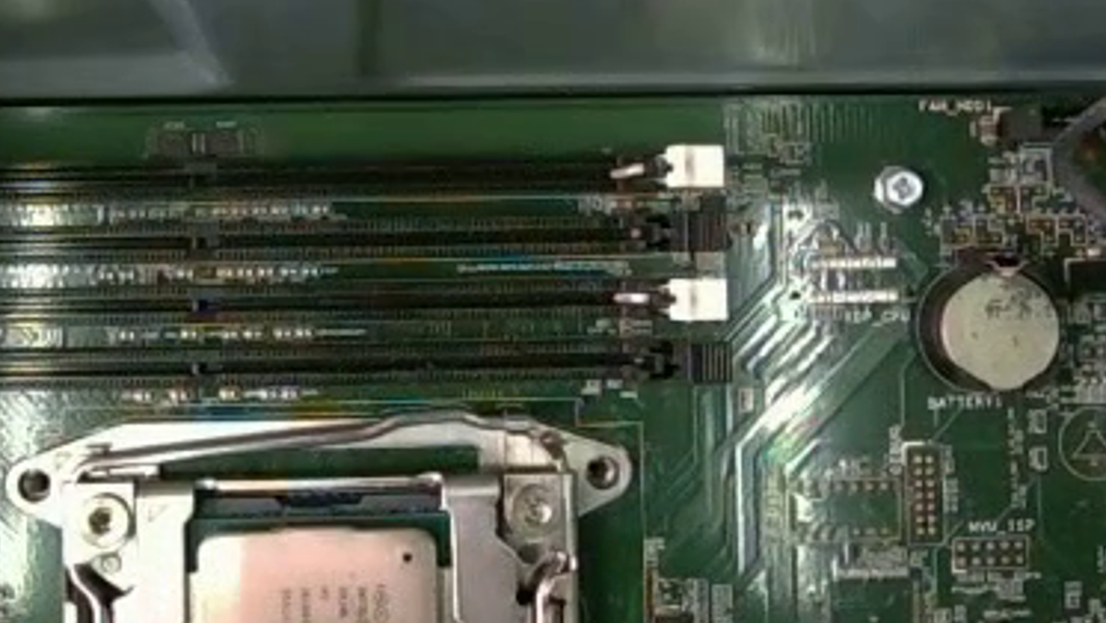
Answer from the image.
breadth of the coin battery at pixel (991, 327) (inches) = 1
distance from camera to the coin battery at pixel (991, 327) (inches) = 8
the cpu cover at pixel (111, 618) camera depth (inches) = 7
